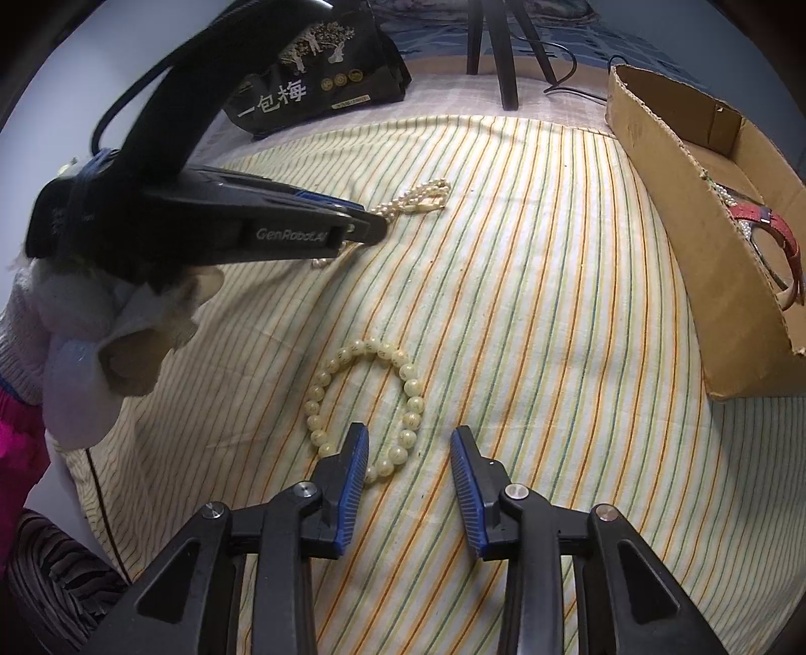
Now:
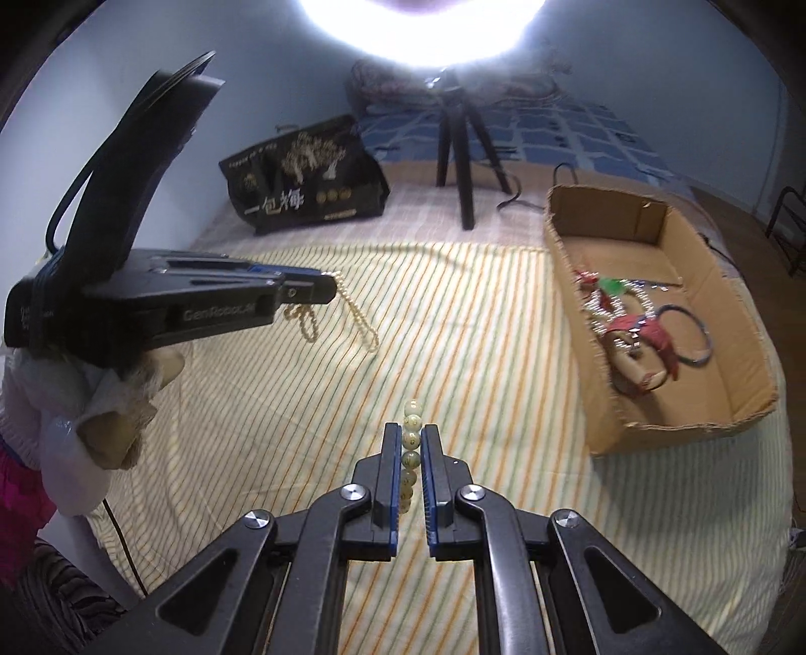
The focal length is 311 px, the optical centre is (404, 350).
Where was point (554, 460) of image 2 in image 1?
[667, 401]
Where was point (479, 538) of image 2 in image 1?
on the gripper
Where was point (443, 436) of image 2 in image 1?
[506, 356]
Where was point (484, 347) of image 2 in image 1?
[556, 228]
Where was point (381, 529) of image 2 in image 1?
on the gripper
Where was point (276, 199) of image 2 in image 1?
[274, 95]
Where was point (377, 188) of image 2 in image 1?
[396, 74]
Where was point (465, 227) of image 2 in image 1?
[507, 107]
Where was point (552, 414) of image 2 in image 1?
[660, 331]
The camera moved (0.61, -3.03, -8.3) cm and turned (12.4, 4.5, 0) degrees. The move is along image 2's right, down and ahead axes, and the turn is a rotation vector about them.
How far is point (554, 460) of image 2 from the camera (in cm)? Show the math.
In image 1: (667, 401)
Lens distortion: too large to triangulate
Depth by eye ≈ 18.3 cm
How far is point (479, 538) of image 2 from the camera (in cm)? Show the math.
In image 1: it moves with the camera, so can't triangulate
Depth by eye ≈ 6.2 cm
